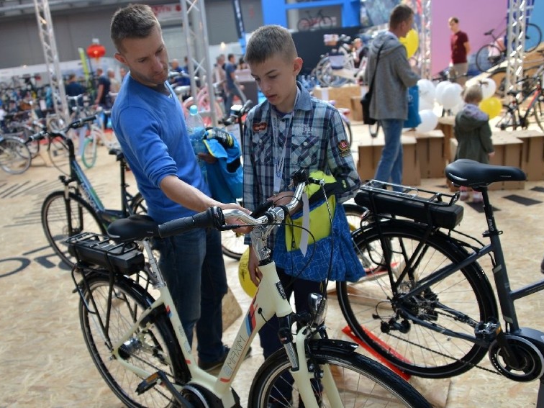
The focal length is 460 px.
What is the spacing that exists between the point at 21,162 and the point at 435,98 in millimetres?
8407

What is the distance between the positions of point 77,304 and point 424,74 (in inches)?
377

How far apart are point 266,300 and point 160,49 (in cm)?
104

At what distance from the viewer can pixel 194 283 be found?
6.67 feet

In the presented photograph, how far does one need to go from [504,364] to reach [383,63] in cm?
287

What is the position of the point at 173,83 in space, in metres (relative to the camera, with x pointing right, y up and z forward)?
(-2.30, 2.81, 10.70)

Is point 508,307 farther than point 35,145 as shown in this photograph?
No

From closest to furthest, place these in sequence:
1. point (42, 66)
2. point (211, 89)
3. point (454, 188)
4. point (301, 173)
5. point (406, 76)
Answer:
point (301, 173) → point (406, 76) → point (454, 188) → point (211, 89) → point (42, 66)

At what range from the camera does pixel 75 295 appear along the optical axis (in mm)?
3708

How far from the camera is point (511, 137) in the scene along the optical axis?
17.2 ft

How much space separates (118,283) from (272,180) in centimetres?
82

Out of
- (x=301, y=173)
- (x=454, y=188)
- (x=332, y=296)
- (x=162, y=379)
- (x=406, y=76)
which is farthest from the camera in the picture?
(x=454, y=188)

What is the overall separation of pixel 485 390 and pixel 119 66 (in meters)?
18.5

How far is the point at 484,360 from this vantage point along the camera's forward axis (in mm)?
2386

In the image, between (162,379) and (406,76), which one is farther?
(406,76)

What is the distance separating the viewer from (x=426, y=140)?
5714mm

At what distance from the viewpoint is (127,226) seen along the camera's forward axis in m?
1.76

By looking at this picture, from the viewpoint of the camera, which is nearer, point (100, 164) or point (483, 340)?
point (483, 340)

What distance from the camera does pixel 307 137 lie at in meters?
1.74

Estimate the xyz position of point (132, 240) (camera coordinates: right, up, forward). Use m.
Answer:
(-0.53, -0.14, 1.77)

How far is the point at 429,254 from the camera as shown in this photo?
2.37 metres

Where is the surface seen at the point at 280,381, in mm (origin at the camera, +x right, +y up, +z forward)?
(33, -636, 1651)

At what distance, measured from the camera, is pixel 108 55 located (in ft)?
74.1
